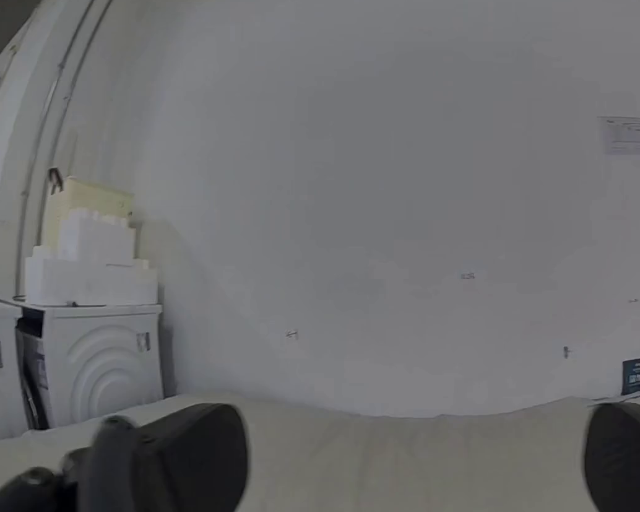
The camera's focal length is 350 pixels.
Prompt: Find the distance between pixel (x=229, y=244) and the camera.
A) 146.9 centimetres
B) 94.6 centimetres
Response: A

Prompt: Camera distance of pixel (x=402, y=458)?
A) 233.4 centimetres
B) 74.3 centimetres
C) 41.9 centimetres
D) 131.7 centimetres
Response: B

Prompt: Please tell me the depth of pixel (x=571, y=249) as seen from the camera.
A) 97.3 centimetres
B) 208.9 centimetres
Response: A

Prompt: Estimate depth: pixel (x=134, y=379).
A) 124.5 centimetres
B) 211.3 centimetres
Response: A

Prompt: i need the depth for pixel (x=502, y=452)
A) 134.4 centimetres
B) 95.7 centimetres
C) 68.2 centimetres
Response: C

